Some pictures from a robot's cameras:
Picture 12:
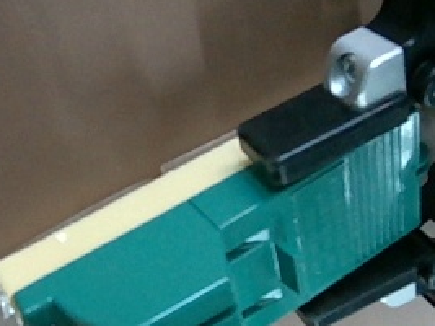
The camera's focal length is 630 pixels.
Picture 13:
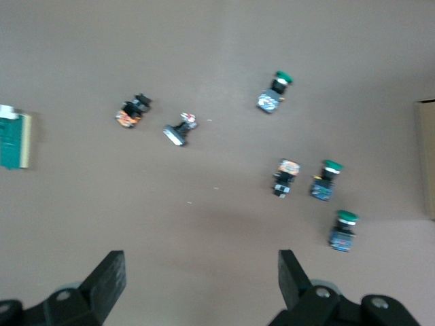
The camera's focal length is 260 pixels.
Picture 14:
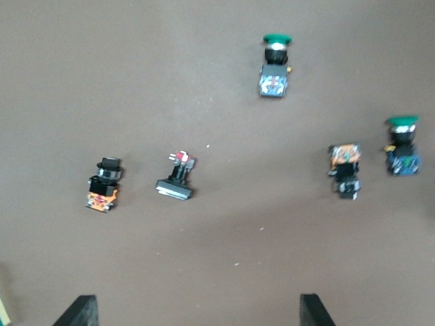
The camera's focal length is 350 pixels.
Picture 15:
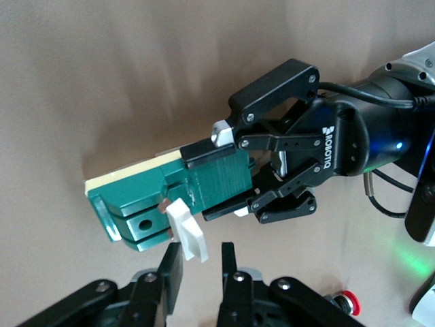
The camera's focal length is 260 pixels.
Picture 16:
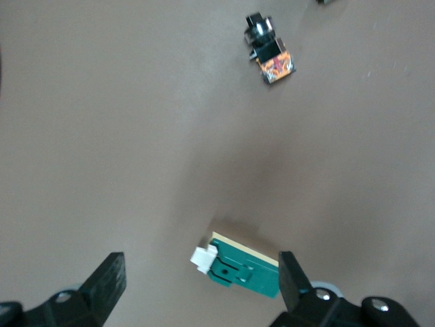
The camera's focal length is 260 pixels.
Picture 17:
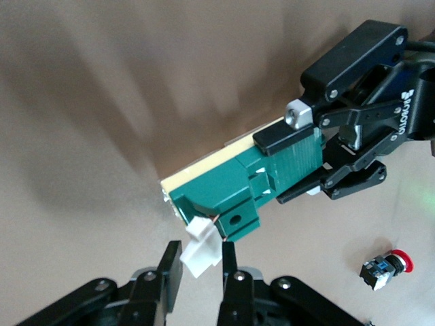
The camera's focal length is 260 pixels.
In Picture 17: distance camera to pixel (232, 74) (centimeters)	17.3
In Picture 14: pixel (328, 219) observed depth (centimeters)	49.9
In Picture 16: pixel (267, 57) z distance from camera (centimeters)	29.4
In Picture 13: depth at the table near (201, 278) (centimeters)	59.7
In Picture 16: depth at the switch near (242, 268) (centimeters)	35.6
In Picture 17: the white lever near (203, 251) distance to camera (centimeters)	14.9
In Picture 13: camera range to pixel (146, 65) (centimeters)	55.1
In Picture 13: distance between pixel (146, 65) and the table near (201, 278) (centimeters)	48.3
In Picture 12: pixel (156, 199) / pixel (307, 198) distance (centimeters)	3.8
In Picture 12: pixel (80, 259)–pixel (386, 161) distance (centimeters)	8.7
